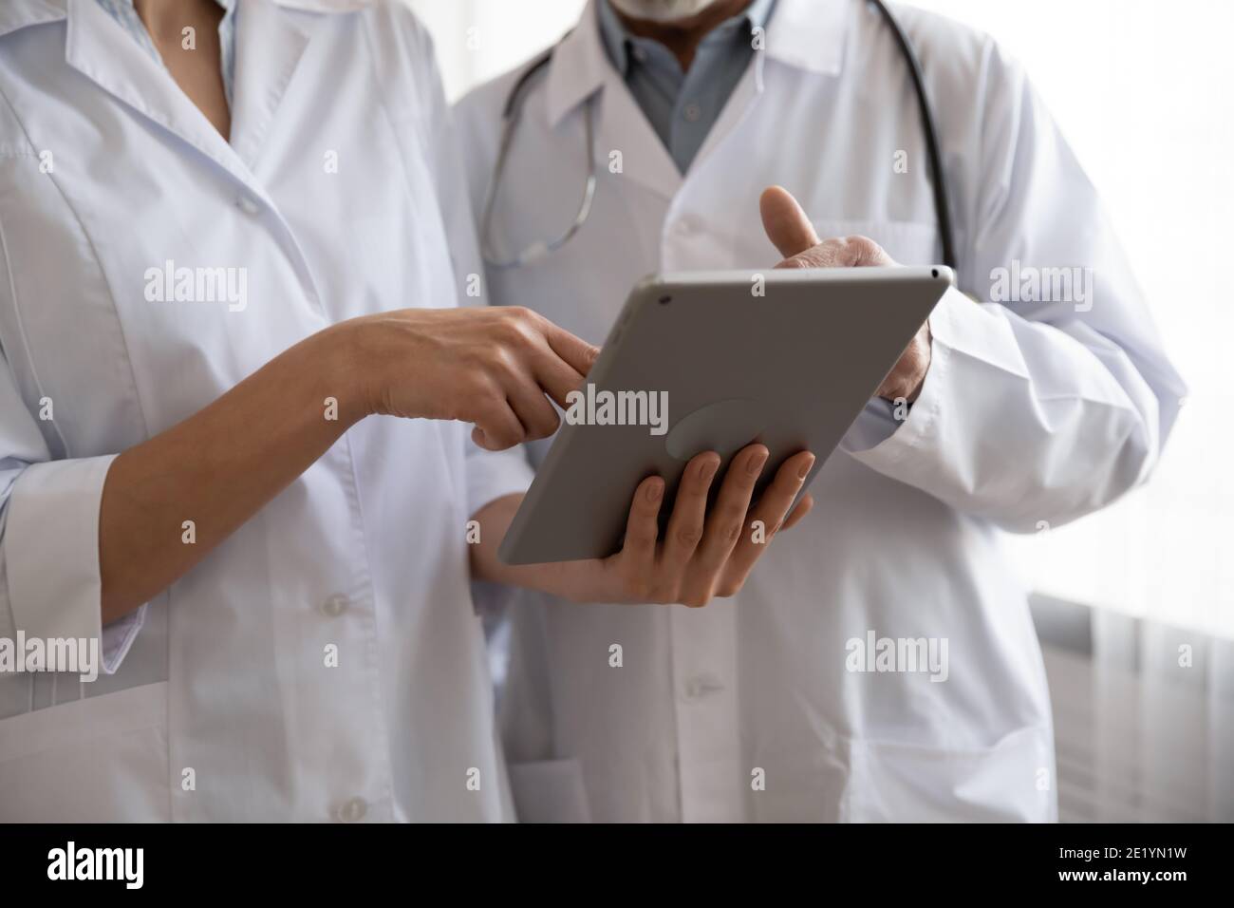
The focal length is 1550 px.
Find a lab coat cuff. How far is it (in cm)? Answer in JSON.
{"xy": [929, 391], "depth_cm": 87.0}
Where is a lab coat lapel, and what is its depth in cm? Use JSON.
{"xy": [633, 141], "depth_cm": 100.2}
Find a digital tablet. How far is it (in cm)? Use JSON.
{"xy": [717, 388], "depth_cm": 73.8}
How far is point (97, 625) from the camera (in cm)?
81.9
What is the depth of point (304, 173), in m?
0.917
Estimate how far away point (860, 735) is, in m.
0.958
